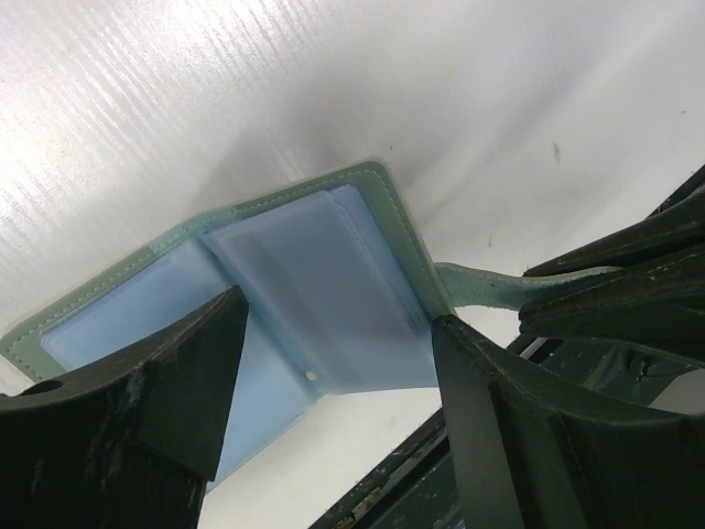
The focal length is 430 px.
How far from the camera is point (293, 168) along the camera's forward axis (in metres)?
0.173

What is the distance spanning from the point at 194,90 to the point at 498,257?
0.554ft

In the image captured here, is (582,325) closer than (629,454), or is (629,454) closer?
(629,454)

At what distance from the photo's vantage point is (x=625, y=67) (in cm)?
23.9

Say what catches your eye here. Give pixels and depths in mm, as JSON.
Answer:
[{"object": "card holder", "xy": [320, 276], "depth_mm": 146}]

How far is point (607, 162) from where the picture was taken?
254 mm

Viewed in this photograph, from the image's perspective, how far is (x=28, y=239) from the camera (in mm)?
141

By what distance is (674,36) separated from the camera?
25.0 cm

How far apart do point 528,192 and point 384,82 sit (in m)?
0.103

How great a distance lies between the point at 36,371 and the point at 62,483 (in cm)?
11.6

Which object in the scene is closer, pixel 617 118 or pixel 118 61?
pixel 118 61

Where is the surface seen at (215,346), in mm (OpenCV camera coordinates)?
(-40, 22, 122)

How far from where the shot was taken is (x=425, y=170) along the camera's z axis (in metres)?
0.200

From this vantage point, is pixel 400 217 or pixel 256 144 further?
pixel 256 144

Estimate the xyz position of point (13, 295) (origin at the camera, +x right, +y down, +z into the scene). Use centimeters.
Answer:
(-11.5, 0.9, 14.3)

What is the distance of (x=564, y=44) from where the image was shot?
21.6 centimetres

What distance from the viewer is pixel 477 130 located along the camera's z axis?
207 millimetres

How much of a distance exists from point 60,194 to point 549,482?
0.159m
